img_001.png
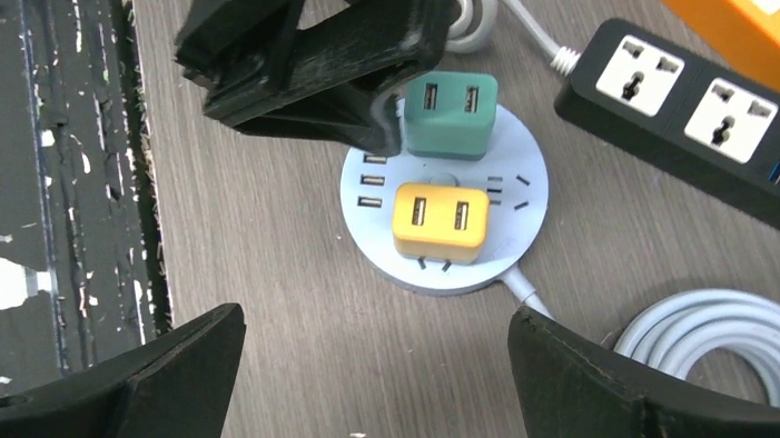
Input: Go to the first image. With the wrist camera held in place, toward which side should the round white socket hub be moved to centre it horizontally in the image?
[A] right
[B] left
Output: B
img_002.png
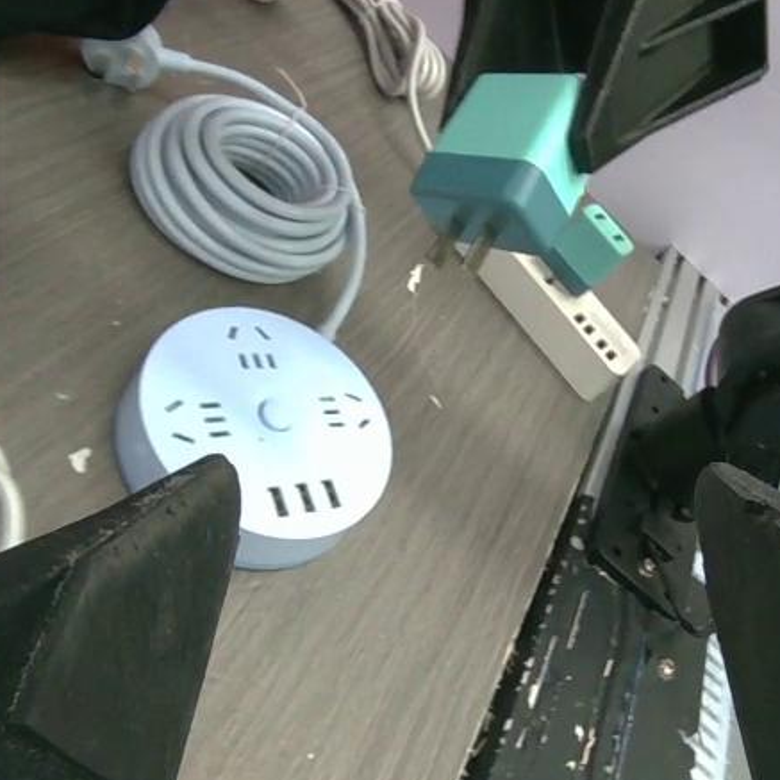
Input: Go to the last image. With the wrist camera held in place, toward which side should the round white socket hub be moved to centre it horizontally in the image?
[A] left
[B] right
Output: B
